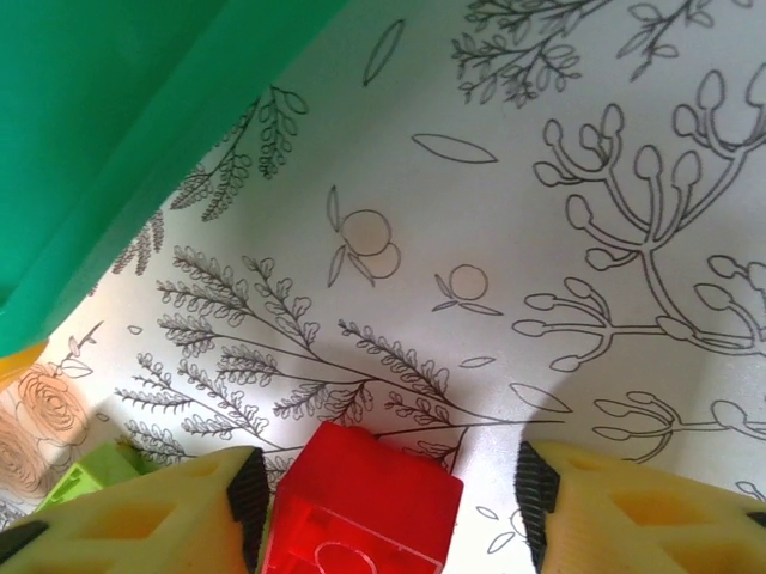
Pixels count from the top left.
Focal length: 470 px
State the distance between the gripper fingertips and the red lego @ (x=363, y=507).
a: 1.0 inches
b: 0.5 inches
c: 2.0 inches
b: 0.5 inches
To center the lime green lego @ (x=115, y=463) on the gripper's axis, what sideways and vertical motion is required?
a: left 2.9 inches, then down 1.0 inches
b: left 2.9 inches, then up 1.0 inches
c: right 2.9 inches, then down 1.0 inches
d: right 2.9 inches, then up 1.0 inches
a: left 2.9 inches, then down 1.0 inches
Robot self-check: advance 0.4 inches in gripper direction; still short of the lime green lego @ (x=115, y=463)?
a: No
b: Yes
b: Yes
